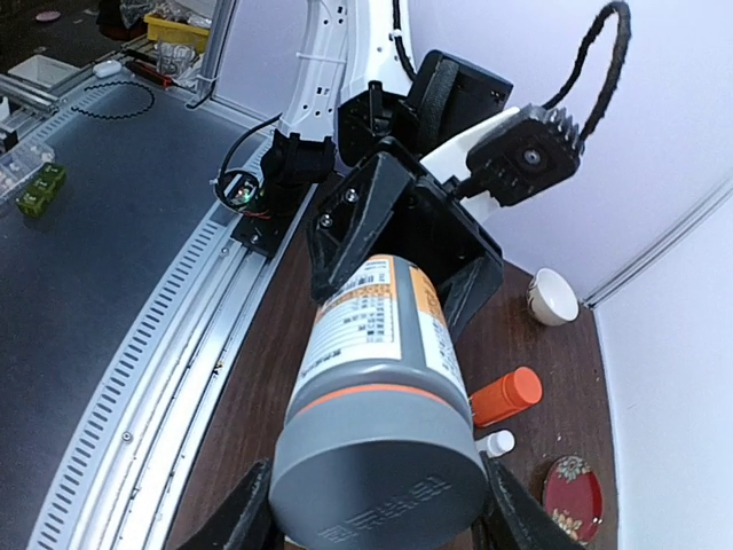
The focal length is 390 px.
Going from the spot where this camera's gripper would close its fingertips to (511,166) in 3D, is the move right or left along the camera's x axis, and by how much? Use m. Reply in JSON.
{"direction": "right", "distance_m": 0.062}

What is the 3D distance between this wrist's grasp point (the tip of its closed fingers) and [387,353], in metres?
0.035

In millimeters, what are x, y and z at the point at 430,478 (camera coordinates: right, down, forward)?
(12, 42, 71)

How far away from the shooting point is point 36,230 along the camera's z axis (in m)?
0.379

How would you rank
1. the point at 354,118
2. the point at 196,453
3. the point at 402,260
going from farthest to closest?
the point at 196,453 > the point at 354,118 > the point at 402,260

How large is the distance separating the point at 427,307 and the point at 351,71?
0.284m

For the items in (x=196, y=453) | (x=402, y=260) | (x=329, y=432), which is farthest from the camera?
(x=196, y=453)

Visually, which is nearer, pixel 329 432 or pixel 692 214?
pixel 329 432

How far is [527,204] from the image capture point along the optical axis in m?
0.749

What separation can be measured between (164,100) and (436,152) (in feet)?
2.140

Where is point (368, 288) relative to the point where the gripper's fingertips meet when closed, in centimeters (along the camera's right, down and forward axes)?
(-0.3, -4.9, 4.1)

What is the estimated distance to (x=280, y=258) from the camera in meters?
0.541

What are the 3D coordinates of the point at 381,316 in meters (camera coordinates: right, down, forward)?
(0.003, 0.013, 0.112)

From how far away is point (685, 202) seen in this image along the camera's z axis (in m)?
0.650

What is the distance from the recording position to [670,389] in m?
0.576

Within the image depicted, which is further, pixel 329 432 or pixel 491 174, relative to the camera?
pixel 491 174

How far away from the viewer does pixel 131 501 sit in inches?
11.24

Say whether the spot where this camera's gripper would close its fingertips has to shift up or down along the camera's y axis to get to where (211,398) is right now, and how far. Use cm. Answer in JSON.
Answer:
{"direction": "down", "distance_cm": 8.4}

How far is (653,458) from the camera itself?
0.537 m

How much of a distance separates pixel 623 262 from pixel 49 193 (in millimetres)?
1129

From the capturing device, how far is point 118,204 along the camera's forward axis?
463 millimetres

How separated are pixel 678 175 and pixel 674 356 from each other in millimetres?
369

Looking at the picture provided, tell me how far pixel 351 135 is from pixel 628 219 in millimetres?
700

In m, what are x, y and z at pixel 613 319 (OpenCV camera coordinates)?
(0.579, 0.113, 0.806)

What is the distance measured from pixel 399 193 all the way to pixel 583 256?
0.798m

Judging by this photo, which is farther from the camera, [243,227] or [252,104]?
[252,104]

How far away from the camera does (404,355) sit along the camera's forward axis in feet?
0.305
